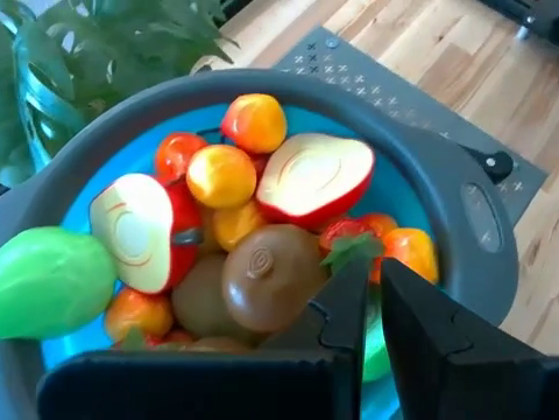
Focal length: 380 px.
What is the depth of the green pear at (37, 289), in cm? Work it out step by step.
Actual span ≈ 4.7 cm
Opposite edges: (32, 228), (42, 340)
Apparent span = √((42 - 32)² + (340 - 228)²) = 112 px
Depth = focal length × actual span / apparent span = 380 × 4.7 / 112 = 15.9 cm
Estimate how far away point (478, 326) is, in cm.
6.6
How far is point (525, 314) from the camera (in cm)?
38.9
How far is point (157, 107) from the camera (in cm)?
19.6
